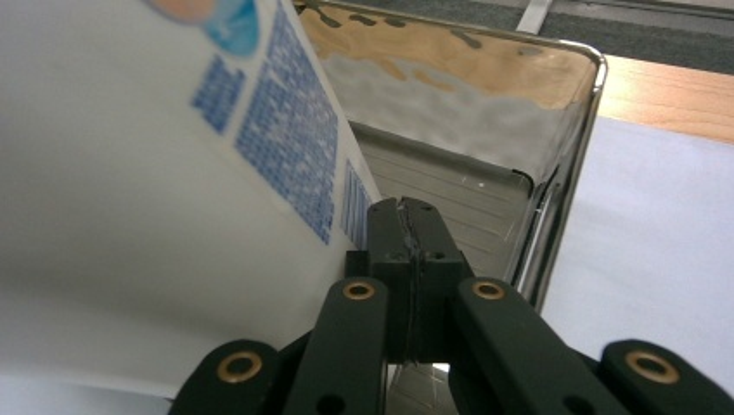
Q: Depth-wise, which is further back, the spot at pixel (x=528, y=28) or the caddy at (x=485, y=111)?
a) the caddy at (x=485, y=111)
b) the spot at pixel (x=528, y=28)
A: b
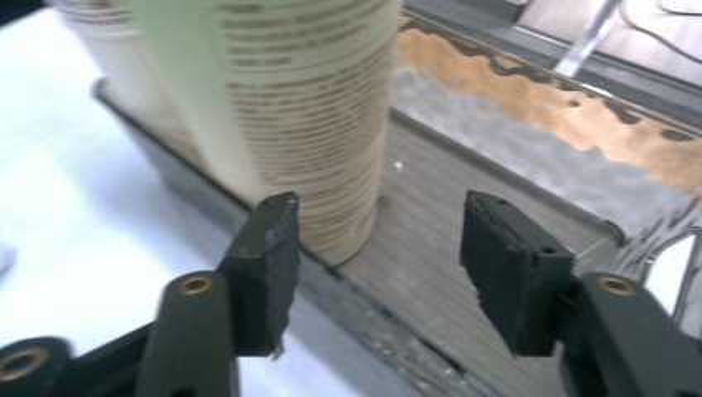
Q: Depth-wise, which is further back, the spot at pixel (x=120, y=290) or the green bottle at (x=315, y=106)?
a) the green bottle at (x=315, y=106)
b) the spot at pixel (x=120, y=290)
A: b
